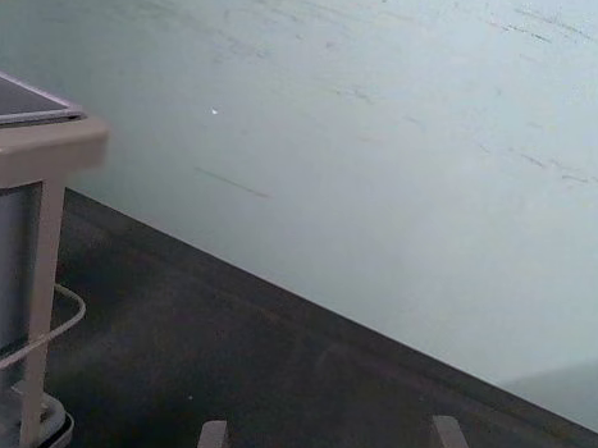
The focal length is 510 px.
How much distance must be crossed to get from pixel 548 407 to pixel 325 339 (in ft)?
1.670

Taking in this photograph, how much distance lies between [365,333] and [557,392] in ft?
1.514

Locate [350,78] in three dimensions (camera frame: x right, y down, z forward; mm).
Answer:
(66, -188, 663)

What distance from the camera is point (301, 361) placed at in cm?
35.9

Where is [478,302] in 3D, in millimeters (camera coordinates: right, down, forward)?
(253, 111, 706)

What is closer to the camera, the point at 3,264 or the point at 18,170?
the point at 18,170

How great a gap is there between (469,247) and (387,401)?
0.387 m

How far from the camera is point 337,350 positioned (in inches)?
15.05

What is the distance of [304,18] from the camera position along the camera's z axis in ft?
2.154

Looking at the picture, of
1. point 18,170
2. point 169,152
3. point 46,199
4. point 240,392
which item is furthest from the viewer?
point 169,152

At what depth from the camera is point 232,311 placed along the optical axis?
1.272 feet

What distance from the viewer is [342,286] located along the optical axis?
0.762m

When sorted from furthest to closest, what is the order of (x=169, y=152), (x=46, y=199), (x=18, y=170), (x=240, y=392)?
(x=169, y=152) > (x=240, y=392) > (x=46, y=199) > (x=18, y=170)

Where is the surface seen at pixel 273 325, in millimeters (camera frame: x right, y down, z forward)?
(-20, 79, 385)

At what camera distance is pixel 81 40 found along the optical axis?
761 millimetres

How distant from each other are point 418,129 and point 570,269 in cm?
26.9

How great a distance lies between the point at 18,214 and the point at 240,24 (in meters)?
0.580

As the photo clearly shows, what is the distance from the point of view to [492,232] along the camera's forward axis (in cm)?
66.9

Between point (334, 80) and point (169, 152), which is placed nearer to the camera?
point (334, 80)

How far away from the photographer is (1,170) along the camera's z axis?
0.454 feet

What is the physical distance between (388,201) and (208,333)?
404 millimetres

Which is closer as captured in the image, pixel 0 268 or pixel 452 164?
pixel 0 268

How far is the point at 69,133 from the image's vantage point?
15.9cm
